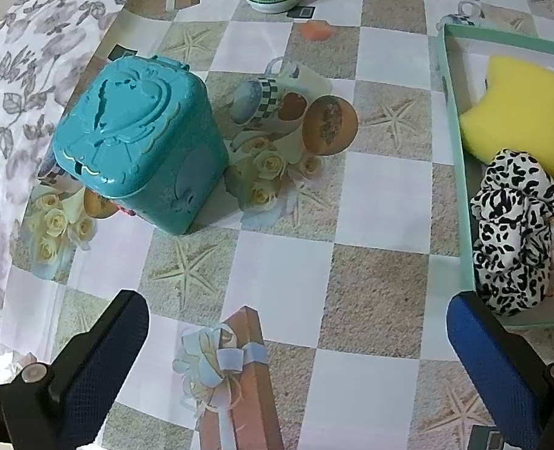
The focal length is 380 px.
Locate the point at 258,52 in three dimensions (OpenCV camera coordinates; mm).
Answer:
(-17, -146, 293)

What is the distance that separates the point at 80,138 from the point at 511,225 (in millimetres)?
230

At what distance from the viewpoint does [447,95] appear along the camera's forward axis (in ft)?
0.76

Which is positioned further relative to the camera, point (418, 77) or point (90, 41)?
point (90, 41)

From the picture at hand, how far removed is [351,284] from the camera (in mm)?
221

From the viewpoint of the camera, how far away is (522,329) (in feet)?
0.62

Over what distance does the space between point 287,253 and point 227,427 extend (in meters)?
0.12

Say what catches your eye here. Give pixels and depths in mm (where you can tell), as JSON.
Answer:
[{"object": "yellow sponge", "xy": [515, 112], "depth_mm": 197}, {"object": "black-and-white scrunchie", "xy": [509, 234], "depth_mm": 164}, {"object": "teal lidded box", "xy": [138, 143], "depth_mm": 171}, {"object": "teal-rimmed tray", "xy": [446, 112]}]

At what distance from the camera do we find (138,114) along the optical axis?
17.5cm

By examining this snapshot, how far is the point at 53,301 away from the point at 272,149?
0.655 ft

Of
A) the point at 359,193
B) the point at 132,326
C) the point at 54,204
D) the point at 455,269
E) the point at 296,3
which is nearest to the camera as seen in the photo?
the point at 132,326

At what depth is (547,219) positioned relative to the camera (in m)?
0.17

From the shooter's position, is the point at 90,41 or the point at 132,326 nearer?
the point at 132,326

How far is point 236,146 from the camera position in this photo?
0.27 metres

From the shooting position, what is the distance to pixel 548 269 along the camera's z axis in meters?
0.17

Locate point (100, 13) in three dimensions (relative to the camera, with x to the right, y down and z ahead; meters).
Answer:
(-0.214, -0.244, 0.355)

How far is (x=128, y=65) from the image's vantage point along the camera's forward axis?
0.19 meters

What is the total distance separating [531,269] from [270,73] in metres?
0.24
